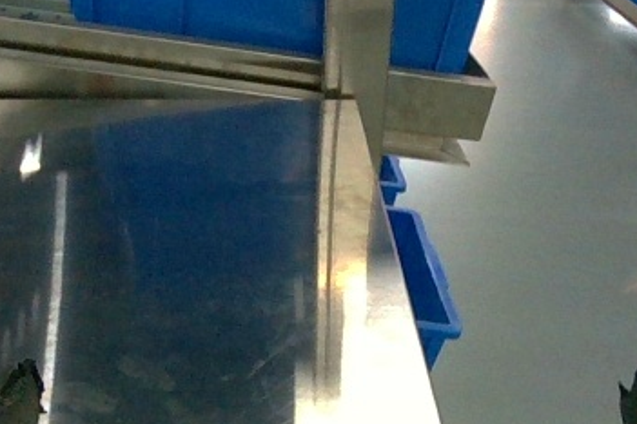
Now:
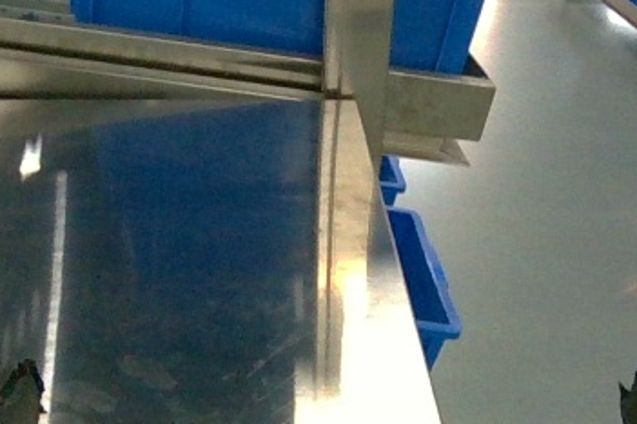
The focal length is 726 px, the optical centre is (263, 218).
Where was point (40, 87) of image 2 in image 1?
[40, 87]
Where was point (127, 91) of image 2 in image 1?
[127, 90]
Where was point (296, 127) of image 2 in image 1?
[296, 127]
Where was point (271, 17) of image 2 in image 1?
[271, 16]
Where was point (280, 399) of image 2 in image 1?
[279, 400]
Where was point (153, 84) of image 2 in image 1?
[153, 83]
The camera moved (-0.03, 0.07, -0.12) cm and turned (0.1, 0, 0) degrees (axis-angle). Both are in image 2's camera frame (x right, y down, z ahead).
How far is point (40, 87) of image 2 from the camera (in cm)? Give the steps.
Same point in image 1: (40, 87)
Lens distortion: small
Corrected for the turn = (40, 87) rotated by (-0.1, 0, 0) degrees = (40, 88)
Shift in y = 88 - 87 = 1 px, too small to triangulate
Estimated depth ≈ 76.6 cm
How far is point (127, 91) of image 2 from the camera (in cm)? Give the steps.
Same point in image 1: (127, 90)
Lens distortion: small
Corrected for the turn = (127, 90) rotated by (-0.1, 0, 0) degrees = (127, 91)
Shift in x = 127 - 127 = 0 px, too small to triangulate
Estimated depth ≈ 76.7 cm
